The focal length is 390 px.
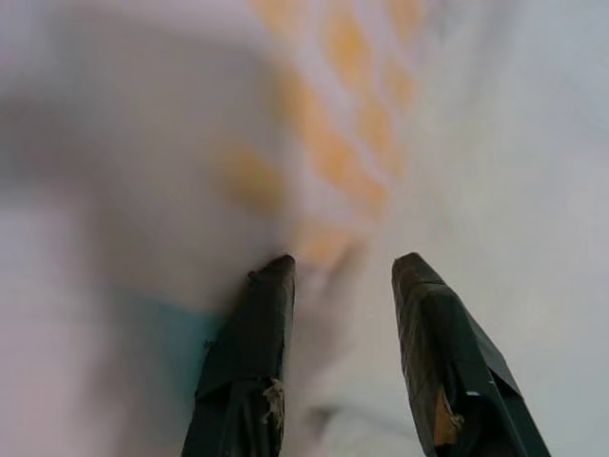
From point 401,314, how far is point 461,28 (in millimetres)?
174

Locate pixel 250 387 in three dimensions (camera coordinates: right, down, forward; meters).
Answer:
(-0.010, 0.028, 0.066)

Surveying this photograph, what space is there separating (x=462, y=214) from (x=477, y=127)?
0.047 meters

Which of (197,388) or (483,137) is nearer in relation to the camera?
(197,388)

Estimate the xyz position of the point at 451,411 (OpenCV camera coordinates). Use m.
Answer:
(0.025, 0.032, 0.067)

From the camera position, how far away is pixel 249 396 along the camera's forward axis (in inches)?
2.59

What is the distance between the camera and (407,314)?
9.1cm

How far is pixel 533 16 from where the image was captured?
0.205m

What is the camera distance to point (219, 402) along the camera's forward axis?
2.58 inches

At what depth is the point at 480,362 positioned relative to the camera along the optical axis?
0.068 metres

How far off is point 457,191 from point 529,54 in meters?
0.085

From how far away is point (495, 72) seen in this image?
204 mm

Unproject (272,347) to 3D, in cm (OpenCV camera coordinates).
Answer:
(-0.6, 2.3, 7.2)

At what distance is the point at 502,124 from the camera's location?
0.665ft

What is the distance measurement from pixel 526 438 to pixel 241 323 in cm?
5.2

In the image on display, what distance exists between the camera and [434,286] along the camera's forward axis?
0.282 ft

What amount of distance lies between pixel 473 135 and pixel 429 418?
16.5 centimetres

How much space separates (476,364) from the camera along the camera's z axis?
6.8cm

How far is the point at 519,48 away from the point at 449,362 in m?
0.201
